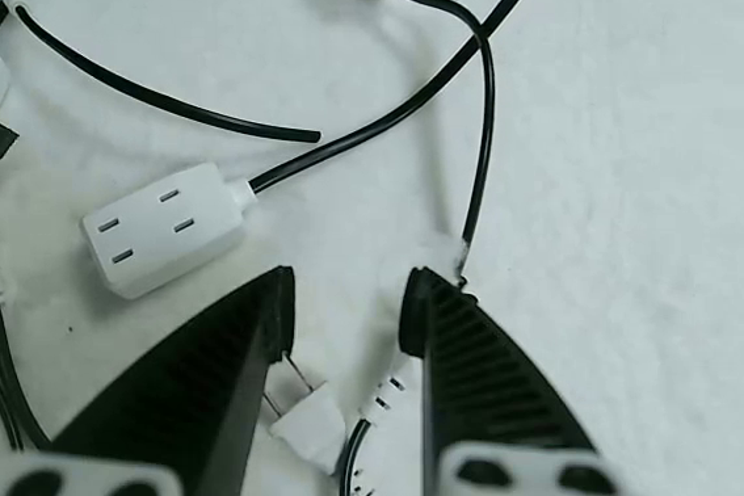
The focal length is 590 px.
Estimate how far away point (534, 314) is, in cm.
20.1
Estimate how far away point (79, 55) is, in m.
0.229
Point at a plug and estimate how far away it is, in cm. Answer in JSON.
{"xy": [309, 427], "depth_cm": 17.9}
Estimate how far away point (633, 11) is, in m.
0.238
